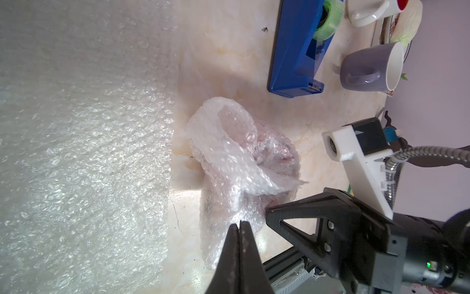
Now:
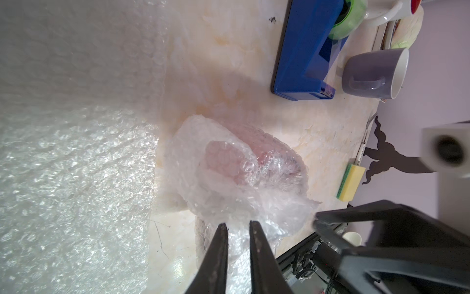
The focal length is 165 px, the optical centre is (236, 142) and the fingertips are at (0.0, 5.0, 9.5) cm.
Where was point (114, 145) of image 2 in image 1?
[141, 135]
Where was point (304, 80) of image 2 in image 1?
[294, 78]
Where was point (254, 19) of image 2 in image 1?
[248, 31]
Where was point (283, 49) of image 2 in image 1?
[276, 53]
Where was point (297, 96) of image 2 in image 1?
[291, 93]
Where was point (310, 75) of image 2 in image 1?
[300, 73]
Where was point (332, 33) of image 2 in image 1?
[316, 36]
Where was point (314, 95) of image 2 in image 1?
[304, 90]
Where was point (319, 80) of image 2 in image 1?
[306, 76]
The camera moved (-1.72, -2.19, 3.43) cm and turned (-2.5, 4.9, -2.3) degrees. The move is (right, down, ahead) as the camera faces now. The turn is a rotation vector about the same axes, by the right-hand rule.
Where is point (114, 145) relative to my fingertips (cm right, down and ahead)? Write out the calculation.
Same point in image 1: (141, 135)
Lens distortion: small
Corrected for the turn = (141, 135) rotated by (2.5, -4.9, 2.3) degrees = (121, 123)
Shift in y = 123 - 145 = -22 px
Pixels from centre = 123 - 142 = -19 px
Depth = (focal length * move down - pixels from centre * move ahead) / shift = (165 * (-2.19) - (-19) * 3.43) / (-22) = (-361.35 - (-65.17)) / (-22) = -296.18 / (-22) = 13.5 cm
Right of the camera = (x - centre x) * depth / focal length = (114 - 236) * 13.5 / 165 = -10.0 cm
Down from the camera = (y - centre y) * depth / focal length = (145 - 142) * 13.5 / 165 = 0.2 cm
Offset = (right, down, depth) - fingertips = (-10.0, 0.2, 13.5) - (0.0, 5.0, 9.5) = (-10.0, -4.8, 4.0) cm
Between the fingers? no
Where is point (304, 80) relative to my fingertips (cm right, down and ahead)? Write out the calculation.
Same point in image 1: (294, 78)
Lens distortion: small
Corrected for the turn = (294, 78) rotated by (2.5, -4.9, 2.3) degrees = (282, 74)
Shift in x = 282 - 304 = -22 px
Pixels from centre = 282 - 236 = 46 px
Depth = (focal length * move right - pixels from centre * move ahead) / shift = (165 * (-1.72) - 46 * 3.43) / (-22) = (-283.8 - 157.78) / (-22) = -441.58 / (-22) = 20.1 cm
Right of the camera ~ 8.4 cm
Down from the camera ~ -7.0 cm
Offset = (right, down, depth) - fingertips = (8.4, -7.0, 20.1) - (0.0, 5.0, 9.5) = (8.4, -12.0, 10.6) cm
Between the fingers? no
